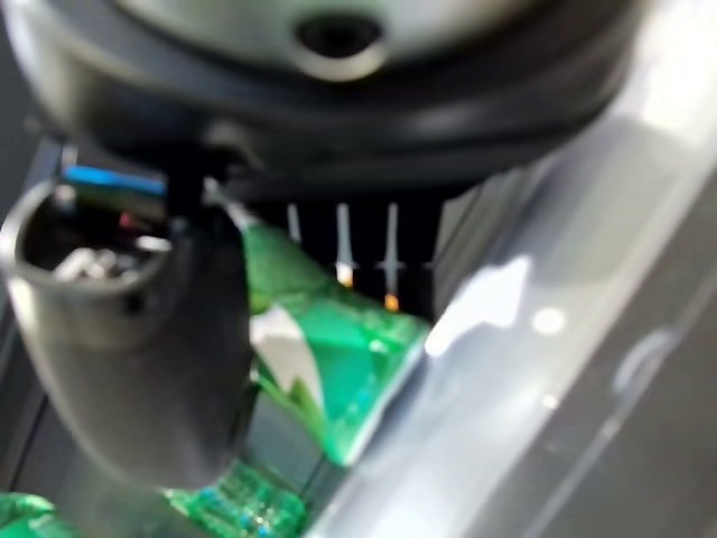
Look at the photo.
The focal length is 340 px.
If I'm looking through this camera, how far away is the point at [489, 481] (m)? 0.128 m.
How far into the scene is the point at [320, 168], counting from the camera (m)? 0.060 m.
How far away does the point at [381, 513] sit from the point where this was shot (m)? 0.106 m.
